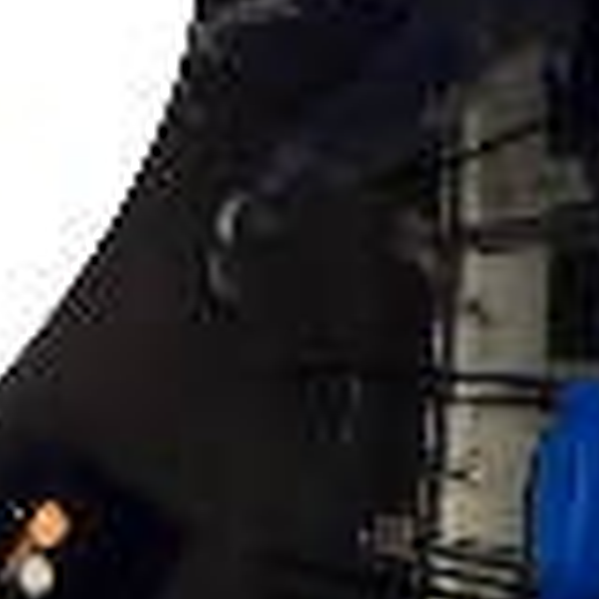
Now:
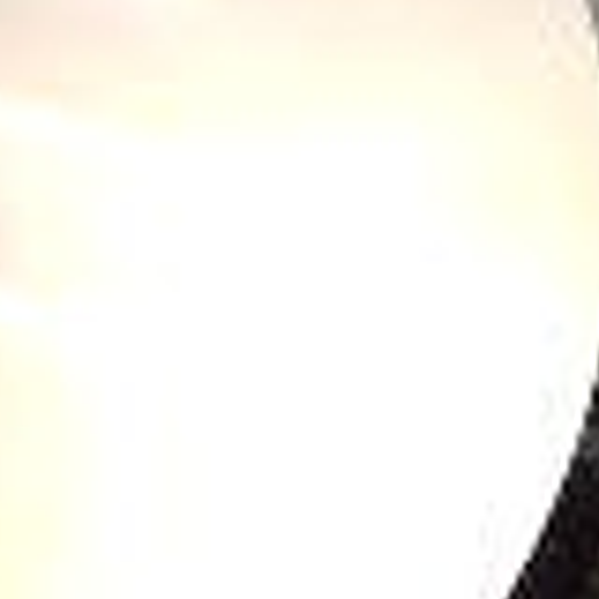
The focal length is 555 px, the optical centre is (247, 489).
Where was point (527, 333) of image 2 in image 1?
[46, 46]
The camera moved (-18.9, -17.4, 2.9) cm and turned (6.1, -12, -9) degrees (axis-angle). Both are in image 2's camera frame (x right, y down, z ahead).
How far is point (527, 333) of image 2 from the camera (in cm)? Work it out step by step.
Same point in image 1: (46, 46)
Lens distortion: too large to triangulate
Depth: about 30.4 cm
